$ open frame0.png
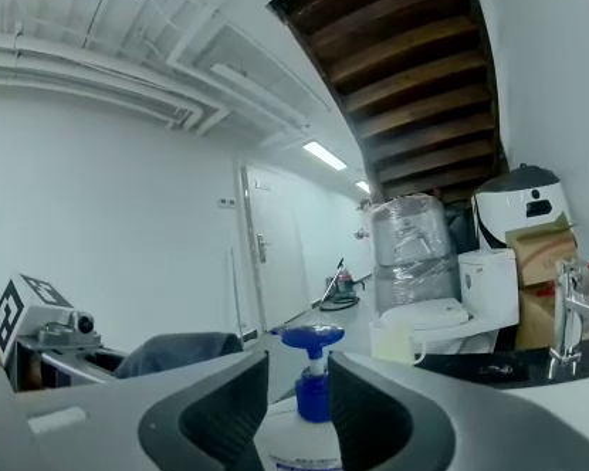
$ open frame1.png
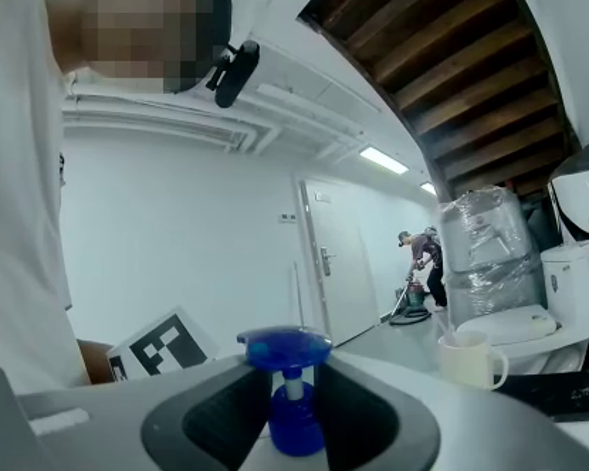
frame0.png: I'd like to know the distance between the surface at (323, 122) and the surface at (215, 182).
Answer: about 5.3 feet
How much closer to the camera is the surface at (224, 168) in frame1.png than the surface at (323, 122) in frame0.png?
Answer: 2.0 feet
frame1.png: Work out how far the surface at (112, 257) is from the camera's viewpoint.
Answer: about 4.4 feet
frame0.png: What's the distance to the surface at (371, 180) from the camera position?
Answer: about 7.3 feet
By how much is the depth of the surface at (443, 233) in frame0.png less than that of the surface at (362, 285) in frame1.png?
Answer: 4.8 feet
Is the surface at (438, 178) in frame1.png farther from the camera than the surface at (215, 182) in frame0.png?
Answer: no
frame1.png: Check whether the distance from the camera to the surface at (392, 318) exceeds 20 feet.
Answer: no
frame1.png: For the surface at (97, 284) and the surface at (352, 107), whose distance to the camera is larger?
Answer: the surface at (352, 107)
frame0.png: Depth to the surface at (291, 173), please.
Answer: about 10.6 feet
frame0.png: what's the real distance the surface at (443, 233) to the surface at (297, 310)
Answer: about 6.7 feet
